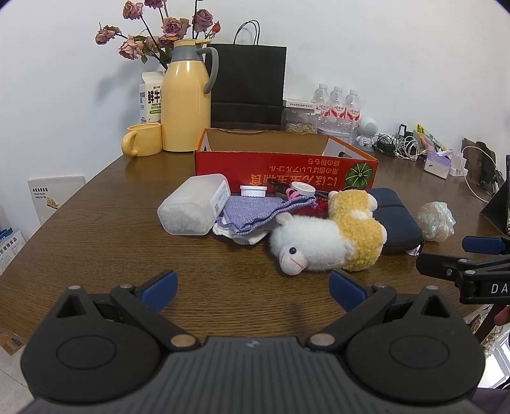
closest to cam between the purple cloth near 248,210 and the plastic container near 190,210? That would be the plastic container.
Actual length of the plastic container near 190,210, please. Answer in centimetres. I make the plastic container near 190,210 about 9.8 centimetres.
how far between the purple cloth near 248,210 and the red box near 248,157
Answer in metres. Looks like 0.103 metres.
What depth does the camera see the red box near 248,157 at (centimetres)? The depth is 35.8 centimetres.
